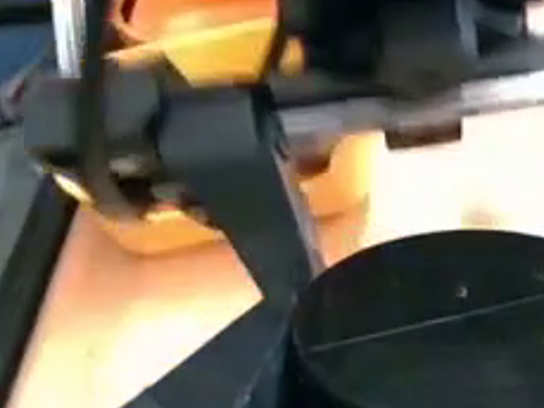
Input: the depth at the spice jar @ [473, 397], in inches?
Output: 3.0 inches
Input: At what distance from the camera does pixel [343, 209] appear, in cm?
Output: 39.5 centimetres
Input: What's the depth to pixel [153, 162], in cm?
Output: 18.0 centimetres
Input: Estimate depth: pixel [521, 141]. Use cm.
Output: 41.0 centimetres
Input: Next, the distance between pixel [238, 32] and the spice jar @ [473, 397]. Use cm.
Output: 36.8 centimetres
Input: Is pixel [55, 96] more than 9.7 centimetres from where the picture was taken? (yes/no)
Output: yes
